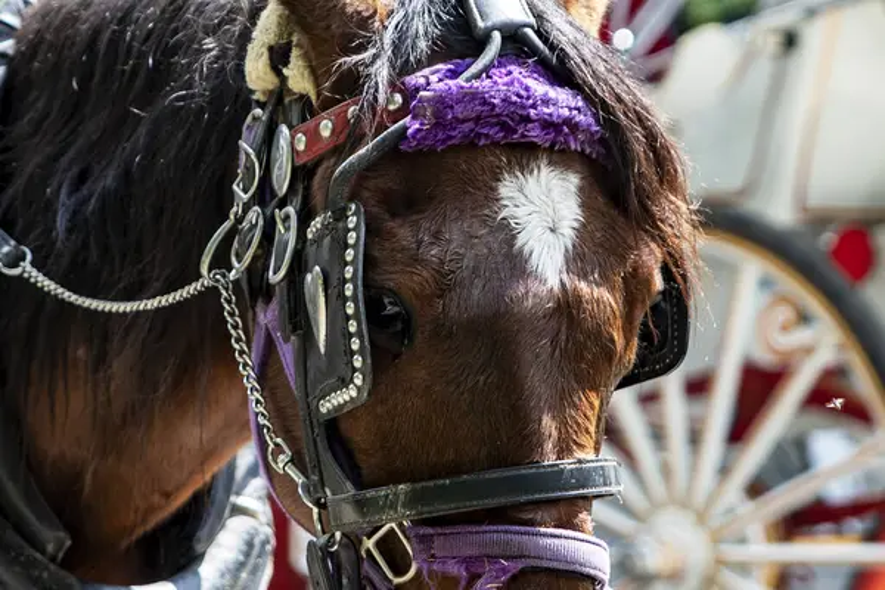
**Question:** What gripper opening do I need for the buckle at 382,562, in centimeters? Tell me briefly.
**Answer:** Measured across, the buckle at 382,562 comes to 3.2 cm.

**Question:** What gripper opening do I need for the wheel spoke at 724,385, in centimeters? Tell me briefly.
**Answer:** Measured across, the wheel spoke at 724,385 comes to 3.8 cm.

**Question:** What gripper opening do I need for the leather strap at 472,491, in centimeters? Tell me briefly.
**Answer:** Measured across, the leather strap at 472,491 comes to 2.7 cm.

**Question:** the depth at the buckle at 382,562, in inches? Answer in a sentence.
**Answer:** Seen from the camera, the buckle at 382,562 lies at a depth of 64.5 in.

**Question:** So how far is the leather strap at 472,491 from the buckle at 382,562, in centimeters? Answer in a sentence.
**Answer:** A straight line from the leather strap at 472,491 to the buckle at 382,562 would be 11.6 cm long.

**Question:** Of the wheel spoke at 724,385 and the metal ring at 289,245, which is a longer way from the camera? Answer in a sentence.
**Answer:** Seen from the camera, of the wheel spoke at 724,385 and the metal ring at 289,245 the further one is the wheel spoke.

